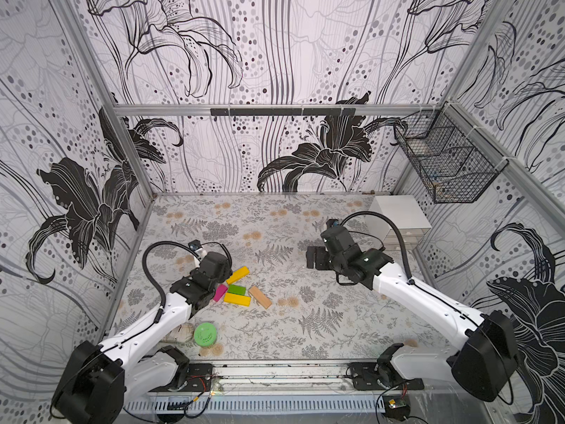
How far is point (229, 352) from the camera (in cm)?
80.0
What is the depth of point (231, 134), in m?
1.04
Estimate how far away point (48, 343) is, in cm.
69.1
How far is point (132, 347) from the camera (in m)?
0.45
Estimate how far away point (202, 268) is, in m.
0.65
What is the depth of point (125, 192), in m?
1.07
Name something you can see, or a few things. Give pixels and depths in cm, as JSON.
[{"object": "black wire basket", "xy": [450, 156], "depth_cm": 90.8}, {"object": "green round lid", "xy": [205, 334], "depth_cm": 79.1}]
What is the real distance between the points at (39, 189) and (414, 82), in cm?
117.5
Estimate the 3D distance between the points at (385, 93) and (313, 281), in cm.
72.3
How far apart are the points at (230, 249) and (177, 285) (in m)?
0.45
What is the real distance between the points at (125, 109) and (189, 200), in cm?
45.2
